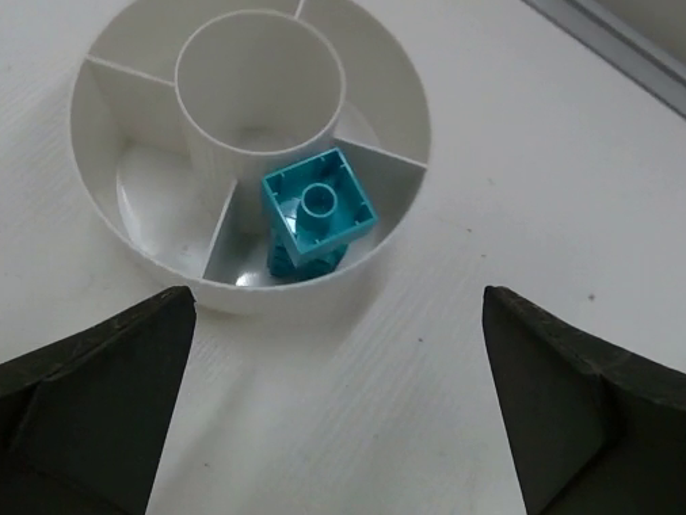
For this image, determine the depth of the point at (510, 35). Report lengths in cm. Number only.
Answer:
36.7
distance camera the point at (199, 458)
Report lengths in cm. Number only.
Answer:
26.6
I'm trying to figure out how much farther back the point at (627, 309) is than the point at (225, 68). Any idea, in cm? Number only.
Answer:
10.8
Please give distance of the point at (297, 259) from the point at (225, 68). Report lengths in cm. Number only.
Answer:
9.0
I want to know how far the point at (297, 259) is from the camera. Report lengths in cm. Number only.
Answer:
19.0
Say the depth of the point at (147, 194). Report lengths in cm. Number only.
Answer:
28.9
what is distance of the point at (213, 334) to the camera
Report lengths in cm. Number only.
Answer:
28.2
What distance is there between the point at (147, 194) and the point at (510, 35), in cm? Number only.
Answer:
26.8
